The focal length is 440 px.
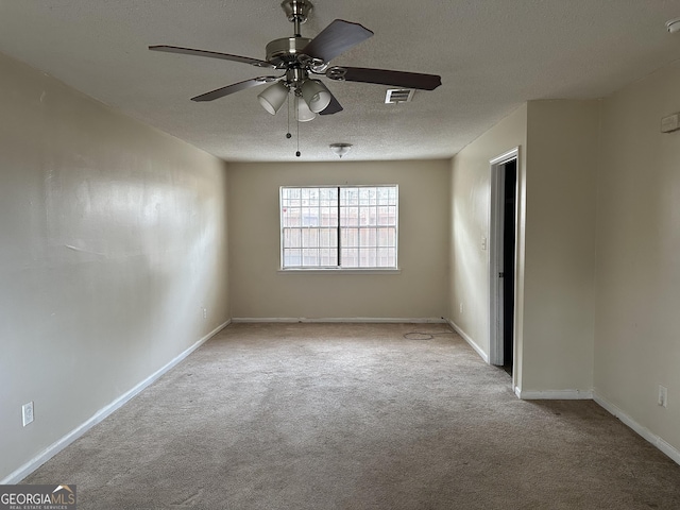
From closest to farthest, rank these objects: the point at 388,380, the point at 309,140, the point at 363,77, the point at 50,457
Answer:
the point at 363,77 → the point at 50,457 → the point at 388,380 → the point at 309,140

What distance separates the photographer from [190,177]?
16.2ft

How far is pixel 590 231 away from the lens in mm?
3371

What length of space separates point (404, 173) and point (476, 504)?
15.7 feet

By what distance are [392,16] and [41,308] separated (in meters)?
2.54

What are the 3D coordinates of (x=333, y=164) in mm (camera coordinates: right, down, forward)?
(-100, -1317, 6328)

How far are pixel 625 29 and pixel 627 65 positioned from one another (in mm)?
582

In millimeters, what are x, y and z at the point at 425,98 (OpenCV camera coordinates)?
(635, -1163, 3238)

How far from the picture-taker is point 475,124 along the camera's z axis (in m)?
4.08

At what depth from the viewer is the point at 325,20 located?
2027 mm

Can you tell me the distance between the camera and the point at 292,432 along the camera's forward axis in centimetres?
294

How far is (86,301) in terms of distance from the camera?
3.04 meters

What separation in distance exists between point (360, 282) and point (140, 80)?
421 cm

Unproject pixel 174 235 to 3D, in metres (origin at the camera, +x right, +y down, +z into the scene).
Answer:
(-1.70, -0.20, 4.50)

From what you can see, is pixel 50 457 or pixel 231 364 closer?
pixel 50 457

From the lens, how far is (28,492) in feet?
7.54

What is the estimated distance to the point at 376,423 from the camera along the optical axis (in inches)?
121

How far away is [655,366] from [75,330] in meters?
3.75

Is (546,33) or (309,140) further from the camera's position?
(309,140)

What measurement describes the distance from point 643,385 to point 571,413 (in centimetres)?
55

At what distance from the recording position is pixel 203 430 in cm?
297

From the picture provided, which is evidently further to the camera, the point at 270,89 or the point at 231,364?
the point at 231,364

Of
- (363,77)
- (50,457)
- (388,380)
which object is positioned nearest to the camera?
(363,77)
